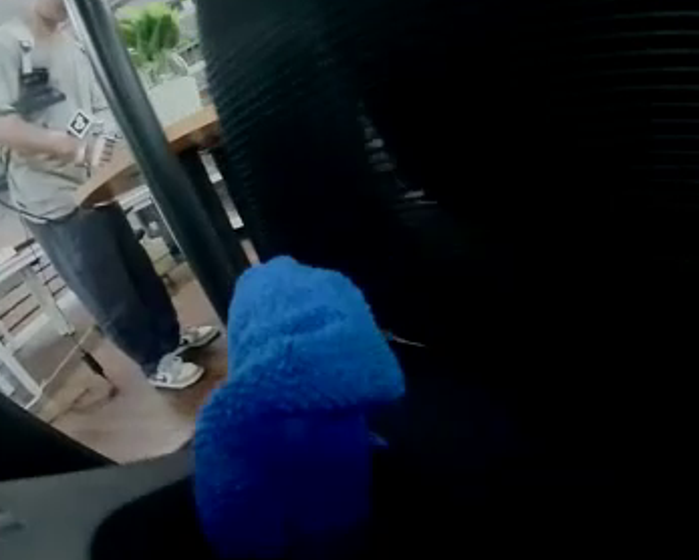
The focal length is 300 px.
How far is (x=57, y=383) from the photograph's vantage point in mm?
1242

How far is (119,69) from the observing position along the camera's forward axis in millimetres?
257

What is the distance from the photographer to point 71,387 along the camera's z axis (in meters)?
1.19

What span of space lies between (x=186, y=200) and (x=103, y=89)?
17.9 cm

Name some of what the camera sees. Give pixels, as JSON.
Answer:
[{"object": "fluffy blue cloth", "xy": [301, 363]}]

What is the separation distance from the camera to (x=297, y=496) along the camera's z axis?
0.06m

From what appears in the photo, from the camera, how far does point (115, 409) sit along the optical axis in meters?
1.01

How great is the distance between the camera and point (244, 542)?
0.06 m

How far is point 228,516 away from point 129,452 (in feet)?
3.96

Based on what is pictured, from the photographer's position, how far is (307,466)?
6.4 cm

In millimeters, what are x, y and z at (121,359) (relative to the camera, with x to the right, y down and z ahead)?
(-1228, 438, 1347)

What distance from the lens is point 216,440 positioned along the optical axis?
60 millimetres

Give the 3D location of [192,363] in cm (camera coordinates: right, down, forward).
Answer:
(-65.1, 35.4, 114.1)
